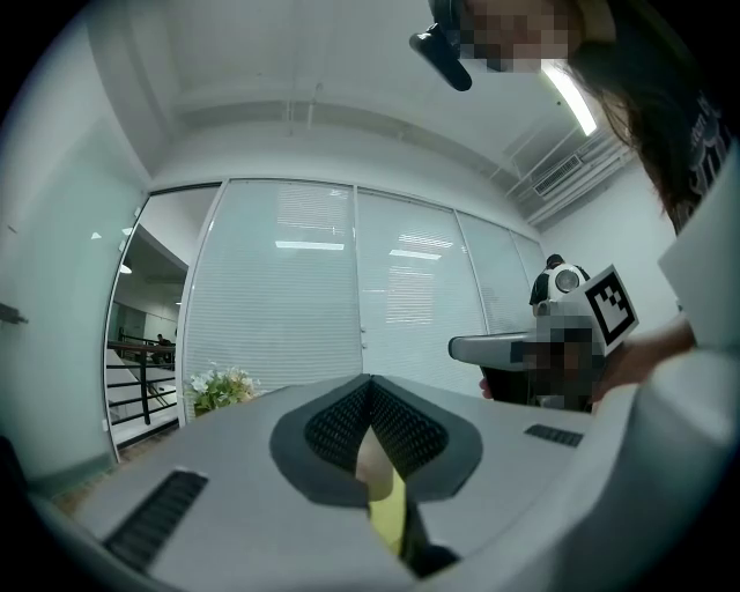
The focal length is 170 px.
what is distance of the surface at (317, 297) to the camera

About 1.03 m.

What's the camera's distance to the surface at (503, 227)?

About 1.93 m.

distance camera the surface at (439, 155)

About 2.03 m.

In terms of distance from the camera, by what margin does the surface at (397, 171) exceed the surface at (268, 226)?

About 0.55 m.

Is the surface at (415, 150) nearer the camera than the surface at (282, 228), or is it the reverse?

The surface at (282, 228).

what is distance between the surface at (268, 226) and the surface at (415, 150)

About 2.08 m.

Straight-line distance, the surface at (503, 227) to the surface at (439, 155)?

About 1.35 m.

